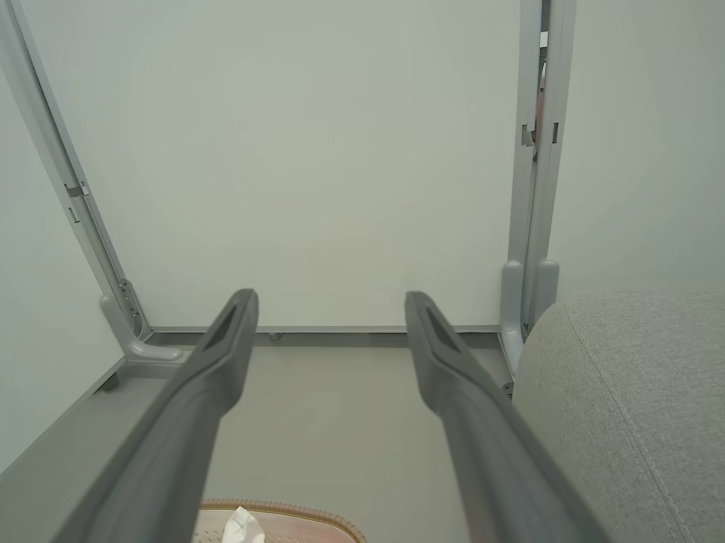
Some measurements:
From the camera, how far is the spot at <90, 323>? 78.5 centimetres
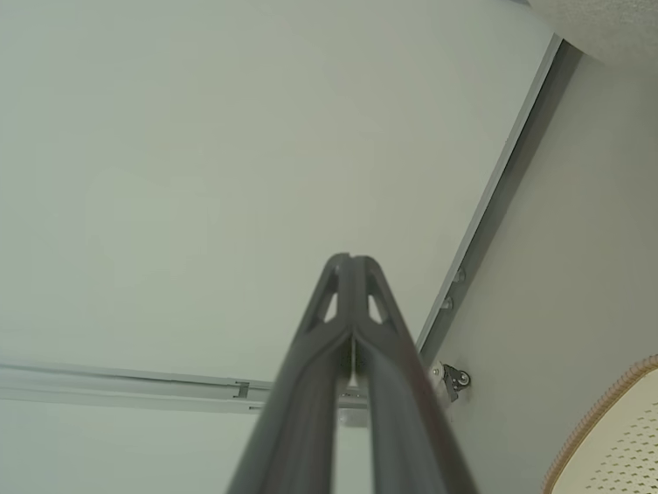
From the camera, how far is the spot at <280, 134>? 76.0 centimetres
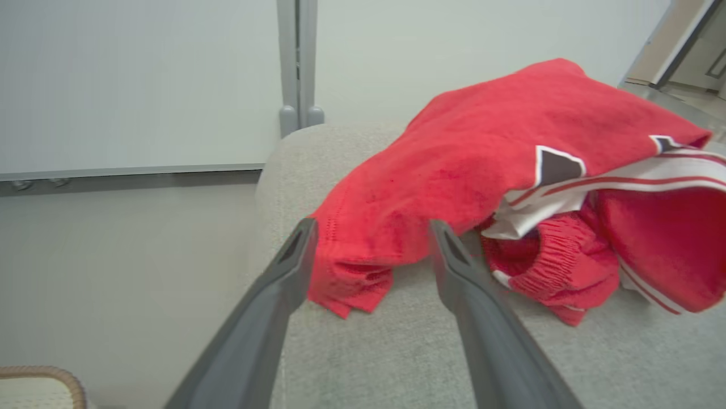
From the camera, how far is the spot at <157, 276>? 55.6 centimetres
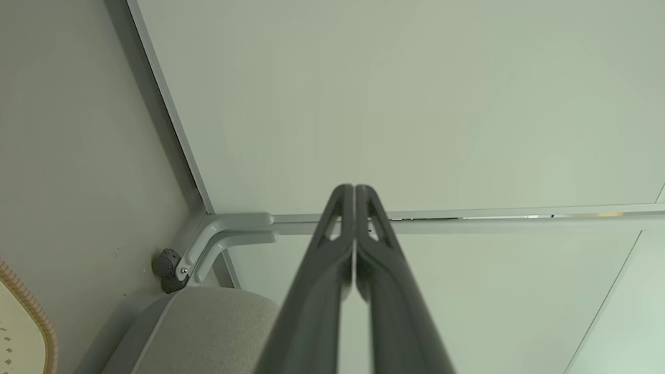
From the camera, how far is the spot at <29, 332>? 39.3 centimetres
